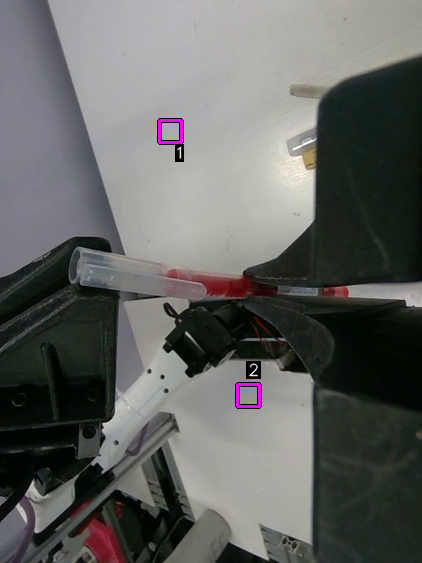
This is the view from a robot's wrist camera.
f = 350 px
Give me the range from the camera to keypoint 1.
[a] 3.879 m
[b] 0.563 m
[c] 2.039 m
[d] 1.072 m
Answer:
[b] 0.563 m
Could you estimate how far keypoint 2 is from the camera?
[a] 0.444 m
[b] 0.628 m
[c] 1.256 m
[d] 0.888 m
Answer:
[b] 0.628 m
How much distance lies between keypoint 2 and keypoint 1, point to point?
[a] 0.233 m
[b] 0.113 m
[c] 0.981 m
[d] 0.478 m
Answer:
[d] 0.478 m
